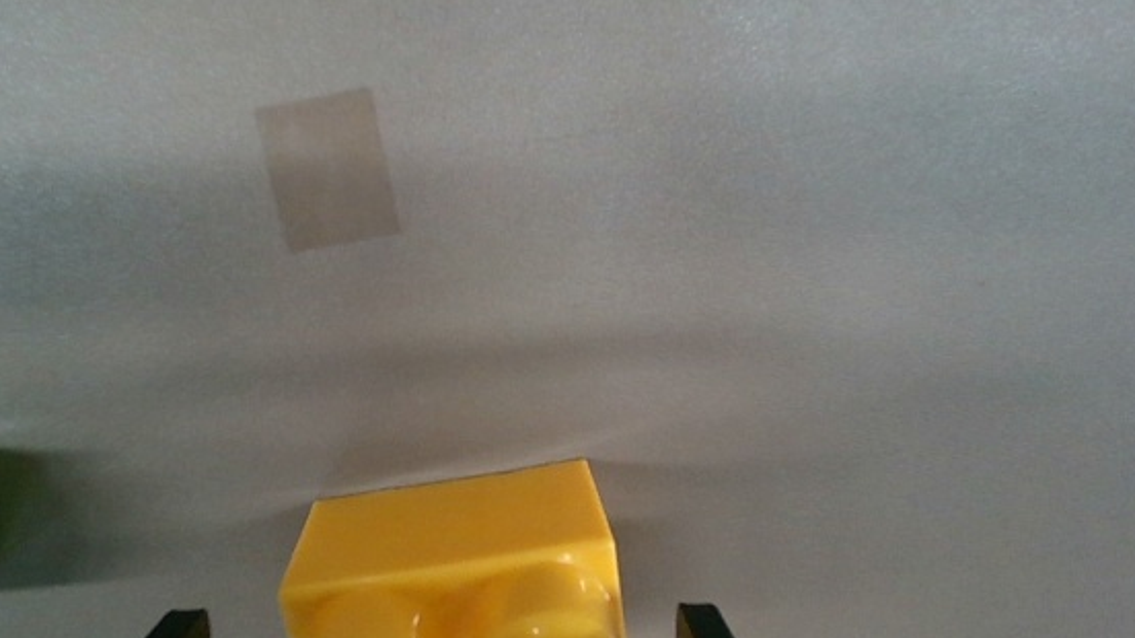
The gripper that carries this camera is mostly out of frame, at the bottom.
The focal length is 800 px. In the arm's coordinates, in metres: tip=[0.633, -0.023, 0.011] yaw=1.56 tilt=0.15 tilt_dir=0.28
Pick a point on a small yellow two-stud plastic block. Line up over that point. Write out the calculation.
Small yellow two-stud plastic block: pixel (457, 618)
Going straight down, the gripper lands at: (447, 623)
Gap right in the picture ≈ 0.003 m
Gap up in the picture ≈ 0.009 m
Picture right, in the arm's axes = (cos(yaw), sin(yaw)) = (cos(1.56), sin(1.56)) = (0.011, 1.000)
Picture up, in the arm's axes = (-sin(yaw), cos(yaw)) = (-1.000, 0.011)
Move = gap right × picture right + gap up × picture up = 0.003 × (0.011, 1.000) + 0.009 × (-1.000, 0.011) = (-0.009, 0.003) m
Target = tip + move = (0.633, -0.023) + (-0.009, 0.003) = (0.624, -0.020) m
Length of the move = √((-0.009)² + 0.003²) = 0.009 m
Lined up already (within 0.02 m)? 0.009 < 0.02, so yes
